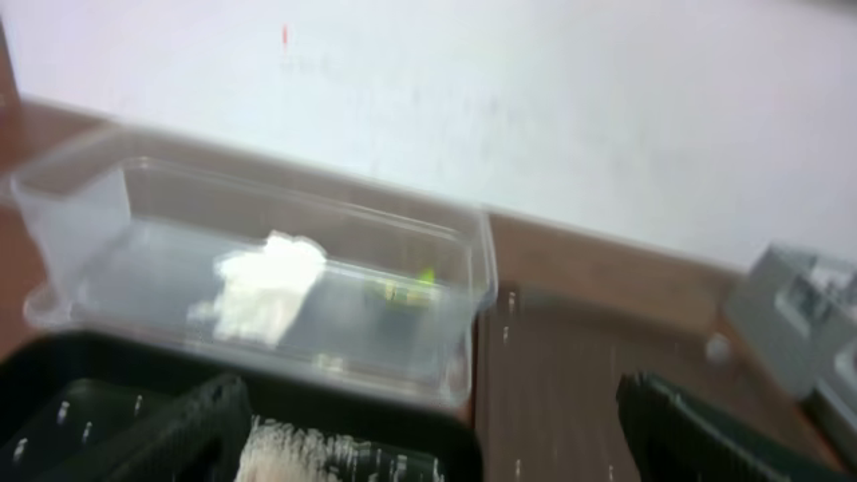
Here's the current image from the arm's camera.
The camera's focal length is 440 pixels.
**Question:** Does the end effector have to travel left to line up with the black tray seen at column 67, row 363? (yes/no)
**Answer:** yes

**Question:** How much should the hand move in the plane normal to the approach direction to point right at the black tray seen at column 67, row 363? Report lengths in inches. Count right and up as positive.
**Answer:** [-8.8, -4.4]

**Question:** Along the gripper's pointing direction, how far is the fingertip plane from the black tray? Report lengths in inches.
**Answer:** 5.2

